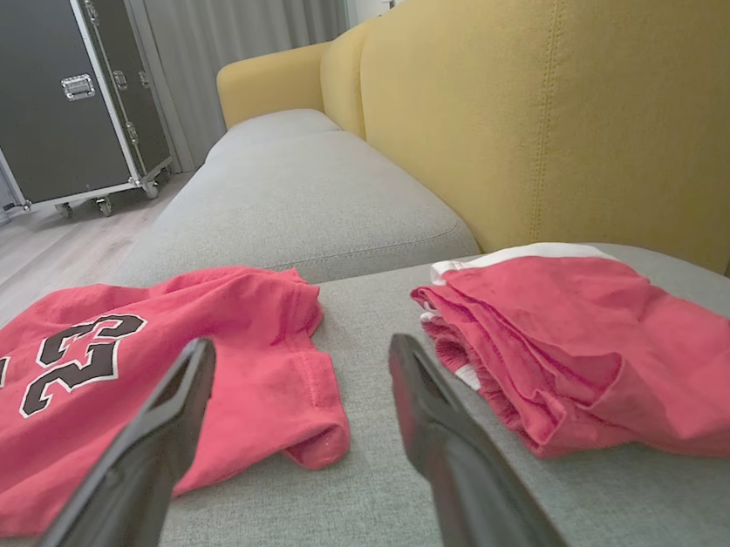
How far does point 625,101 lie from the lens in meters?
0.525

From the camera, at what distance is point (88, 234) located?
81.49 inches

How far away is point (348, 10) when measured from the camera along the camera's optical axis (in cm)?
314.2

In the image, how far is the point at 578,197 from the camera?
567 mm

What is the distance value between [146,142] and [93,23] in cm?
65.9

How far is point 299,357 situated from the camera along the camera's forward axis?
282 millimetres

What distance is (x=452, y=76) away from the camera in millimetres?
724

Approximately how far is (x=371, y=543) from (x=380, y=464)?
0.043 meters

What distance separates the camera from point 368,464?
21.9 cm

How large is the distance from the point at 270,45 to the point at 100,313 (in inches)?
131.55

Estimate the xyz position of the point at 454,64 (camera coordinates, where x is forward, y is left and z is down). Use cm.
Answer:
(70.6, -13.1, -31.3)

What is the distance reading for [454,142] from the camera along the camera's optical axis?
739mm

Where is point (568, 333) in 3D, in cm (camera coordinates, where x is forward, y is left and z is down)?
(23.7, -10.3, 3.1)

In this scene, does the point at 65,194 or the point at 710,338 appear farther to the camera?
the point at 65,194

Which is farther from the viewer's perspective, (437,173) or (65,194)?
(65,194)

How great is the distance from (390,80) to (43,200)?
2207 millimetres

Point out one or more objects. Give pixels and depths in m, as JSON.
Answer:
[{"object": "yellow backrest", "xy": [565, 97], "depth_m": 0.524}, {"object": "black wheeled case", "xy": [44, 81], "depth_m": 2.057}]
